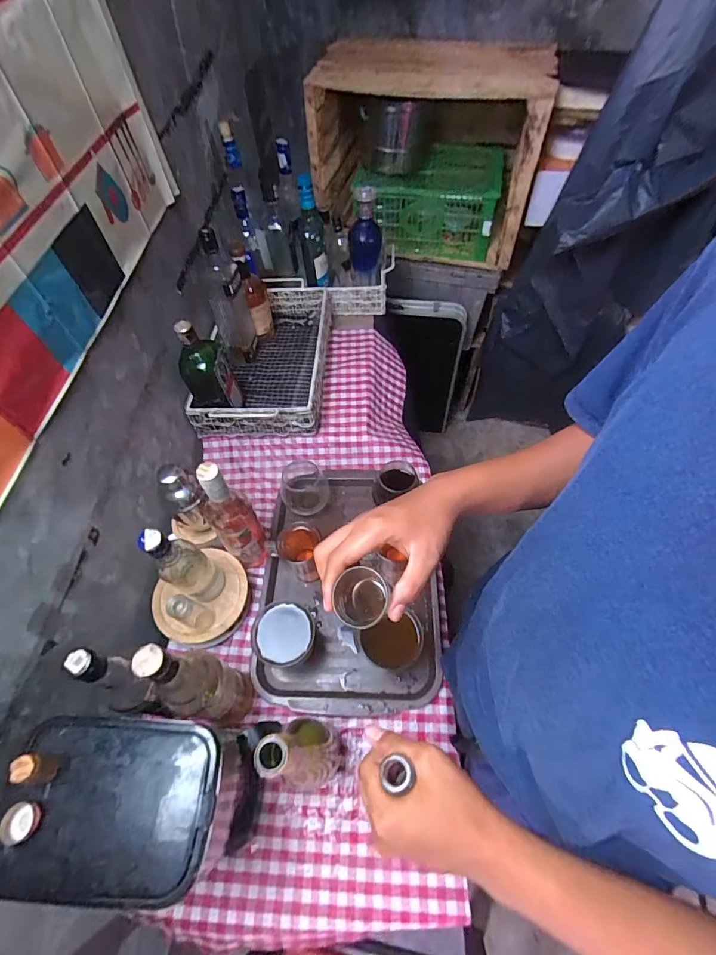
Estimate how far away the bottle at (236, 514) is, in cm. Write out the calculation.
Edges: (200, 463), (261, 566)
True span: about 18.9 cm
Span in pixels = sqrt((261 - 200)^2 + (566 - 463)^2) = 120 px
Focal length: about 410 px
Depth = focal length * true span / span in pixels = 410 * 18.9 / 120 = 64.6 cm
